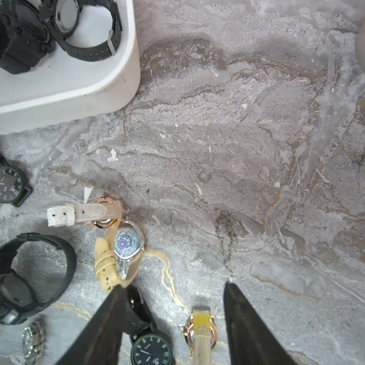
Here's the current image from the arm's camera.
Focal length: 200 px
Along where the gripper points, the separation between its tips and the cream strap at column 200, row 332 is 5 centimetres.
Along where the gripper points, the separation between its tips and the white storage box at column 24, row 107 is 13 centimetres.
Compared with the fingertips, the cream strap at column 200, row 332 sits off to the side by 2 centimetres to the right.
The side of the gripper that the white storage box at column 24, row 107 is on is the left.
